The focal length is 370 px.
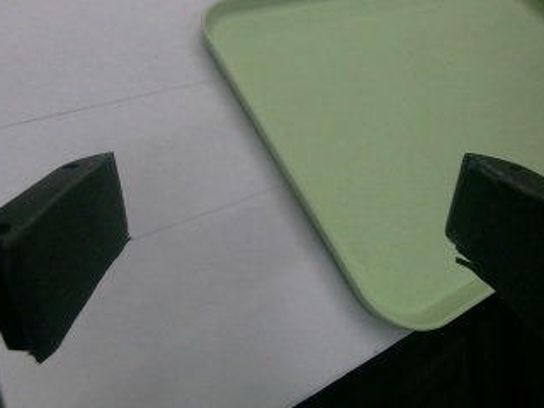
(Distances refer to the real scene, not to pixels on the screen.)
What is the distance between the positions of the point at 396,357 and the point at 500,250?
13.1cm

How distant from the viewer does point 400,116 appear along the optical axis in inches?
10.54

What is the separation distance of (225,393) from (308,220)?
3.98 inches

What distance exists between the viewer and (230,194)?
0.213 m

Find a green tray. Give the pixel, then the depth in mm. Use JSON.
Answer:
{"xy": [429, 128], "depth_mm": 269}

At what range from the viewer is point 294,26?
0.287 m

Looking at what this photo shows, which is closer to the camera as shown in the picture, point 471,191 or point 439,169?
point 471,191

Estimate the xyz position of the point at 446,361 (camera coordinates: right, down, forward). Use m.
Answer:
(0.090, 0.082, 0.193)

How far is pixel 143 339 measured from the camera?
0.168 meters

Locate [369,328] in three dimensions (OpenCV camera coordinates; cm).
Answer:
(5.1, 6.6, 19.5)

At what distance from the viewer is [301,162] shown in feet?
0.764

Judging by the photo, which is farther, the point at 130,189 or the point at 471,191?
the point at 130,189

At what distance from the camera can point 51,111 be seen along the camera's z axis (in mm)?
211

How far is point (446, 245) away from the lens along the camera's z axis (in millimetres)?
227

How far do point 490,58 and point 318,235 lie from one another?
0.810 ft

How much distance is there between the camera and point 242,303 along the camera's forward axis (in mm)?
186

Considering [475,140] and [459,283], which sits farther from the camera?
[475,140]

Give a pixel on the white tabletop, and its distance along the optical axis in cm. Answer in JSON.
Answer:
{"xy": [72, 94], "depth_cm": 22.0}

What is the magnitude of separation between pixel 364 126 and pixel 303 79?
5.5cm
